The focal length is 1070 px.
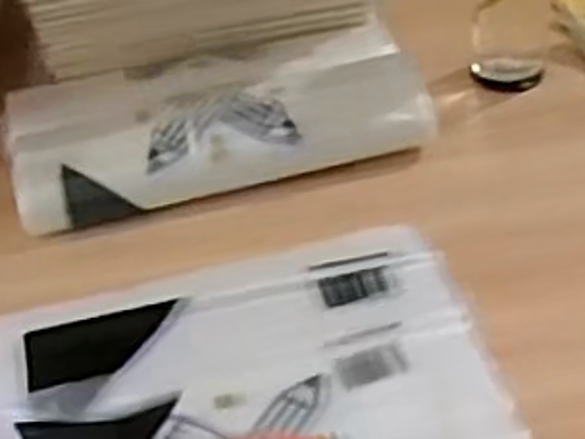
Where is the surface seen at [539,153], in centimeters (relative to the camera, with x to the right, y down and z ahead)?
(20.7, -5.6, 90.2)

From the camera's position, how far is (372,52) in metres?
0.967

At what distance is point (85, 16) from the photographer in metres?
0.935

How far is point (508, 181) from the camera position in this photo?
893 mm

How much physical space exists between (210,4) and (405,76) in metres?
0.197

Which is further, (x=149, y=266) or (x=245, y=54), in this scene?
(x=245, y=54)

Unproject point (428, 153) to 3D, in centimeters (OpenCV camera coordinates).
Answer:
(11.3, -5.5, 89.4)

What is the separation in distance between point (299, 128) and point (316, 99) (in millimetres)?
34

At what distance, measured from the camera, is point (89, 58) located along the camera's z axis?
3.144ft

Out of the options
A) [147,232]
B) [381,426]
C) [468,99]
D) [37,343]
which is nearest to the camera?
[381,426]

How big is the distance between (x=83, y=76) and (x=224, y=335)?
337 mm

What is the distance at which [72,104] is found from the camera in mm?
944

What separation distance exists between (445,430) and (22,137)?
454 mm

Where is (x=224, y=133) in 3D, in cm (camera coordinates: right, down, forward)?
(-5.6, -7.0, 87.1)

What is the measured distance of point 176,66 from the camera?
0.996 metres

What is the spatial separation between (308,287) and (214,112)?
0.188 m

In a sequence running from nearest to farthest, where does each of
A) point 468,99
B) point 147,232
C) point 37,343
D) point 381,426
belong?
point 381,426, point 37,343, point 147,232, point 468,99

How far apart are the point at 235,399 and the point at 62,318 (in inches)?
6.15

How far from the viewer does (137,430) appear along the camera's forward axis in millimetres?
681

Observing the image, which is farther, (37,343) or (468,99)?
(468,99)

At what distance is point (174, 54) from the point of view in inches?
38.89

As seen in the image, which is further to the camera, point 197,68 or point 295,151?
point 197,68

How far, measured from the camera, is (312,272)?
789 millimetres
